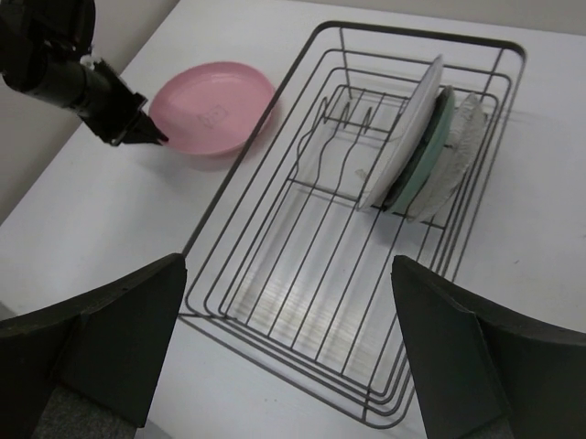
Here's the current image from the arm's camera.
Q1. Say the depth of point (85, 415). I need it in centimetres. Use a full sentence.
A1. The estimated depth of point (85, 415) from the camera is 8.2 centimetres.

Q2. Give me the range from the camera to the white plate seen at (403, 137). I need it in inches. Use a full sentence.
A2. Along the camera's viewing axis, the white plate seen at (403, 137) is 12.2 inches out.

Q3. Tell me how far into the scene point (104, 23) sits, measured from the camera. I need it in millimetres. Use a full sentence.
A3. Measured from the camera, point (104, 23) is 672 millimetres away.

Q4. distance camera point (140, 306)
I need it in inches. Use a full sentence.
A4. Seen from the camera, point (140, 306) lies at a depth of 4.3 inches.

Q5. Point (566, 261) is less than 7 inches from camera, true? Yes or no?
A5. No.

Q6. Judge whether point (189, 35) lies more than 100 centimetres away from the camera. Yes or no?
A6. No.

